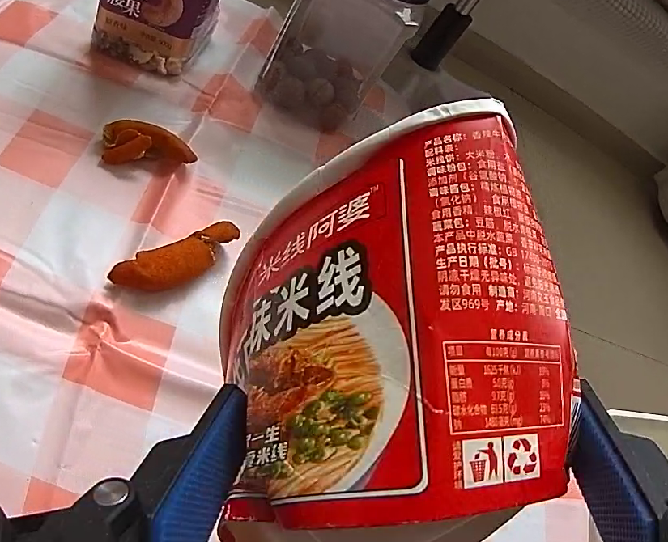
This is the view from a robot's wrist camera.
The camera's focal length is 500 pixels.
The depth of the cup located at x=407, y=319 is 88 mm.
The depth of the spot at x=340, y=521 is 78 mm.
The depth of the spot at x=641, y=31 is 424 mm.
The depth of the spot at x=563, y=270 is 946 mm.
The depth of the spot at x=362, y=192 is 105 mm.
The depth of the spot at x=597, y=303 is 945 mm.
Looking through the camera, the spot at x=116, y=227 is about 298 mm away.
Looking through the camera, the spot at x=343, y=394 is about 88 mm away.
